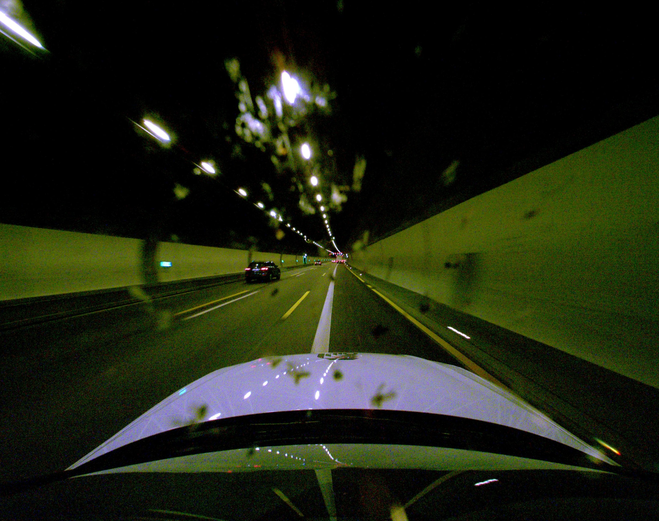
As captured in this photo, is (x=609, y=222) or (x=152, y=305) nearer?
(x=609, y=222)

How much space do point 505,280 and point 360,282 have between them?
39.0ft

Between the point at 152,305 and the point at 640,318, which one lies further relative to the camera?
the point at 152,305

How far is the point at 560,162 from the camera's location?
3.87m

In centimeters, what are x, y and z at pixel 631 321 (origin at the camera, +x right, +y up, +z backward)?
(363, -75, -301)

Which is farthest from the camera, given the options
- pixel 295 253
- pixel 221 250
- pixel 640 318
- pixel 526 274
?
pixel 295 253

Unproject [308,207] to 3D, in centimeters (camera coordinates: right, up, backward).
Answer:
(-327, 634, -3099)

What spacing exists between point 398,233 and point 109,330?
1247cm

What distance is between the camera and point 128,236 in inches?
596

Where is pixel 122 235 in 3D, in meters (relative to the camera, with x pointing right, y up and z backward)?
(-12.70, 1.36, -14.77)

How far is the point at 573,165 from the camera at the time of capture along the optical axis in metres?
3.70

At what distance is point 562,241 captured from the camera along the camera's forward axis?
13.3 feet

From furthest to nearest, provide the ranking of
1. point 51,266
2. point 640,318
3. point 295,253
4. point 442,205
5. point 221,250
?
point 295,253, point 221,250, point 51,266, point 442,205, point 640,318

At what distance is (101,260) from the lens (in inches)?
539

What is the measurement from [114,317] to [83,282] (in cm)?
873

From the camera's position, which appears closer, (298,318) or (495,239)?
(495,239)

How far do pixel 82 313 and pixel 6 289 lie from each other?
5878mm

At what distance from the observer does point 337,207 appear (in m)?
25.0

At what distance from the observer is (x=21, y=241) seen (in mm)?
10206

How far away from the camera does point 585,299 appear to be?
359cm

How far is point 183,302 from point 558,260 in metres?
11.1

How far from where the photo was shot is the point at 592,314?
3454 millimetres

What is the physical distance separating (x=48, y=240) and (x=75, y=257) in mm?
1480
